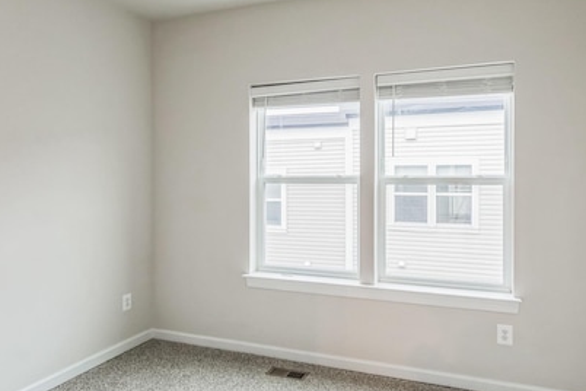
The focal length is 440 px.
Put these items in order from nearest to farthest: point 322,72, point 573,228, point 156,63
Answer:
point 573,228 < point 322,72 < point 156,63

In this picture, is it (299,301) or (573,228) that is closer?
(573,228)

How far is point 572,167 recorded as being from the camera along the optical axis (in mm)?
2503

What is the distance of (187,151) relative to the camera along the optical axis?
11.9ft

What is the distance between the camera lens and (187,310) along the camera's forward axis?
3.68 m

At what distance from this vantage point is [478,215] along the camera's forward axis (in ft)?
9.24

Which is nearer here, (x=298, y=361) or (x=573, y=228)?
(x=573, y=228)

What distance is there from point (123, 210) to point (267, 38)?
5.65ft

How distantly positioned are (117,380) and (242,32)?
2.61 meters

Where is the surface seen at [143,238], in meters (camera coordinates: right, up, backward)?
(-1.22, -0.35, -3.70)

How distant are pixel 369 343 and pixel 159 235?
191cm

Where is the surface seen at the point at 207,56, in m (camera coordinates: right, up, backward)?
(-0.67, 1.11, -3.51)

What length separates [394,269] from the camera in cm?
306

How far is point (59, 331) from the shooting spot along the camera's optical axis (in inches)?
118

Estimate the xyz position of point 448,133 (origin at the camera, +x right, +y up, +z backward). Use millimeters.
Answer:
(1025, 410, -2873)

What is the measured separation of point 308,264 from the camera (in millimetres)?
3356

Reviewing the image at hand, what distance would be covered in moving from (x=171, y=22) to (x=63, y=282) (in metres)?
2.15

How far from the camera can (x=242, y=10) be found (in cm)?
338

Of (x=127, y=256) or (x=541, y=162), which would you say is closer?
(x=541, y=162)

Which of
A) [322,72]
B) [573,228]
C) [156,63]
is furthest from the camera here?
[156,63]

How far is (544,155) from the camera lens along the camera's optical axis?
2.56m

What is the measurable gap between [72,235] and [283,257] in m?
1.48

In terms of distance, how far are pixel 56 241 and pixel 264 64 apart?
188 cm
